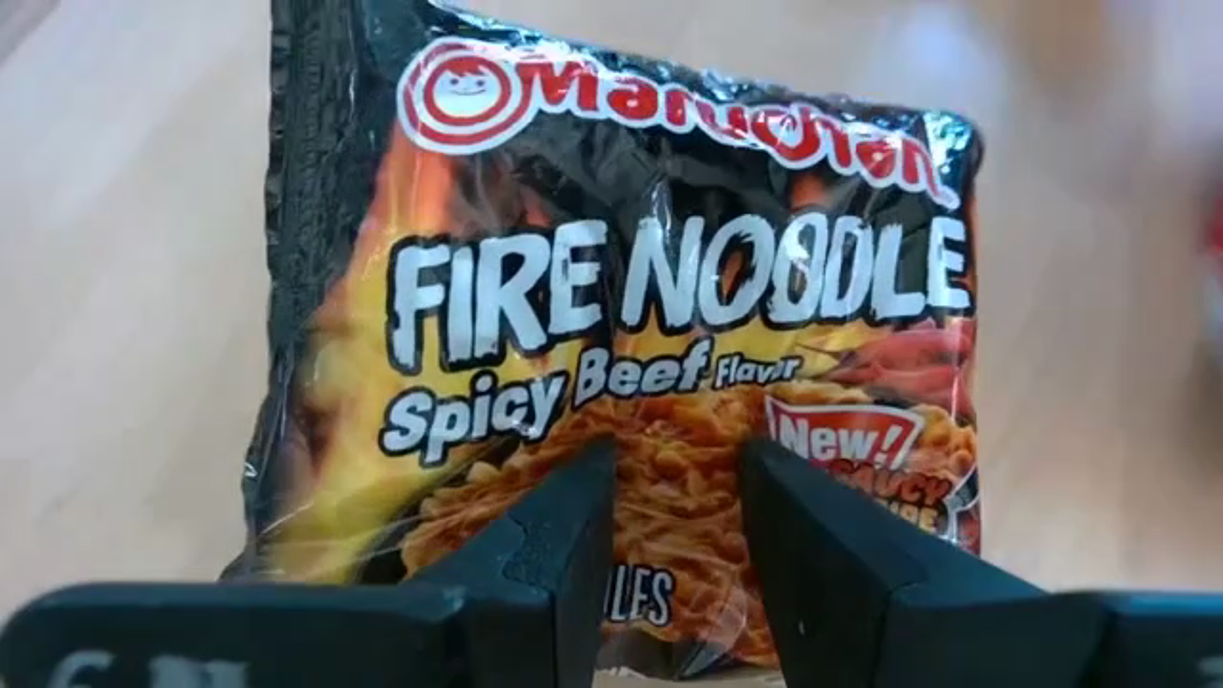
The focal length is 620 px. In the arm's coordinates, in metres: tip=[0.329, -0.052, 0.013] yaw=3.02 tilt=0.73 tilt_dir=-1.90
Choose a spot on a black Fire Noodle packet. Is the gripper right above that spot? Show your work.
Black Fire Noodle packet: pixel (631, 364)
Where the gripper would land: (674, 458)
Error right in the picture ≈ -0.011 m
Error up in the picture ≈ 0.011 m
Picture right, in the arm's axes = (cos(yaw), sin(yaw)) = (cos(3.02), sin(3.02)) = (-0.993, 0.121)
Picture up, in the arm's axes = (-sin(yaw), cos(yaw)) = (-0.121, -0.993)
Move = error right × picture right + error up × picture up = -0.011 × (-0.993, 0.121) + 0.011 × (-0.121, -0.993) = (0.010, -0.012) m
Goal = tip + move = (0.329, -0.052) + (0.010, -0.012) = (0.339, -0.064) m
Length of the move = √(0.010² + (-0.012)²) = 0.016 m
Lined up (within 0.02 m)? 0.016 < 0.02, so yes
